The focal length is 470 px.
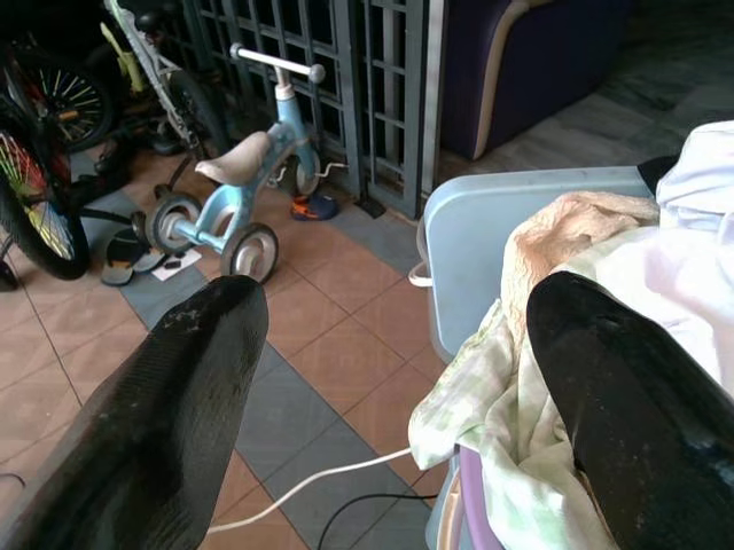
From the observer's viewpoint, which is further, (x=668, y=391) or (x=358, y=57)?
(x=358, y=57)

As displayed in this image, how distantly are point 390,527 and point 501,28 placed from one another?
120.0 centimetres

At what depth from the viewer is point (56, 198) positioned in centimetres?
113.7

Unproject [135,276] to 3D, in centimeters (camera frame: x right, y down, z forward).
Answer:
(-62.2, 0.5, 121.7)

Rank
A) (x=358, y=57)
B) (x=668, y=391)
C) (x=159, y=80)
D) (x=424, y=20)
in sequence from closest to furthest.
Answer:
1. (x=668, y=391)
2. (x=424, y=20)
3. (x=358, y=57)
4. (x=159, y=80)

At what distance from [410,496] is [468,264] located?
0.594 metres

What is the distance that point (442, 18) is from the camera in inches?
42.22

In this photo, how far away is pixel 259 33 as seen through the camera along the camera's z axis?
133.7cm

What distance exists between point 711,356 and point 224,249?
3.223 feet

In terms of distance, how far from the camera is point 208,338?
7.0cm

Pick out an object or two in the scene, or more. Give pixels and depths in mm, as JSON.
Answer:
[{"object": "dark metal gate", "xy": [343, 81], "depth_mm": 1173}, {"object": "pale green checked cloth", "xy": [492, 424], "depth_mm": 249}]

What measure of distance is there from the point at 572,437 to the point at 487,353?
0.220 metres

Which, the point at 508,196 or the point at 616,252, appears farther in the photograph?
the point at 508,196

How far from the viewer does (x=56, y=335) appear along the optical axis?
109.6cm

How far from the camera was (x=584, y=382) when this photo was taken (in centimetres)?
7.9

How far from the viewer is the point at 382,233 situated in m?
1.284

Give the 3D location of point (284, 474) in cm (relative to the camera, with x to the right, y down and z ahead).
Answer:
(-16.3, 37.1, 85.9)

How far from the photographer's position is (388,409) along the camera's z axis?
93.1cm
